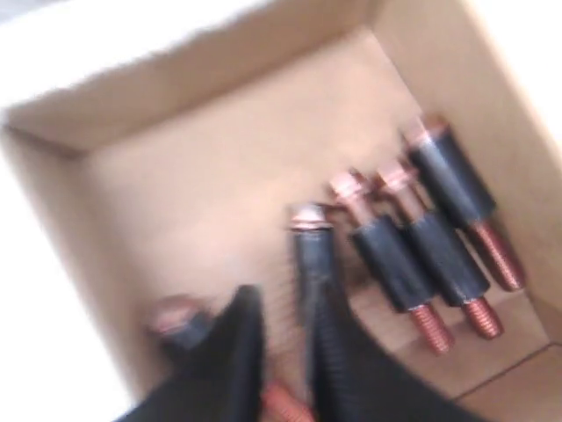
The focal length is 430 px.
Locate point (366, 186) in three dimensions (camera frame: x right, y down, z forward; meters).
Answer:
(0.036, -0.002, 0.183)

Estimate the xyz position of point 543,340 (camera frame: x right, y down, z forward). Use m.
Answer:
(0.118, 0.067, 0.197)

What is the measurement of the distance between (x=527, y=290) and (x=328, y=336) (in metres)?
0.142

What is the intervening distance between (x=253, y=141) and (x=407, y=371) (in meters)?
0.141

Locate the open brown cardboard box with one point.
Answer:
(219,78)

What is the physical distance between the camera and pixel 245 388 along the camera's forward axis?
0.073m

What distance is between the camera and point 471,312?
179 millimetres

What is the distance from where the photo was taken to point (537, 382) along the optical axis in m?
0.183

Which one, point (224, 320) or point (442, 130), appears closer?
point (224, 320)

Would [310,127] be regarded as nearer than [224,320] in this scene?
No

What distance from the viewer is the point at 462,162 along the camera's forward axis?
177 millimetres

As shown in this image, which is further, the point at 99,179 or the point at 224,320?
the point at 99,179

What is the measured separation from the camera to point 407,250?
177 mm

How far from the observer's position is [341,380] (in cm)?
7.2

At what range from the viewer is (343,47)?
0.684 feet

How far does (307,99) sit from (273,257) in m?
0.075

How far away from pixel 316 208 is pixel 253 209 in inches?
1.22

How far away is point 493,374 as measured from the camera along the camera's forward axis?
0.194 m
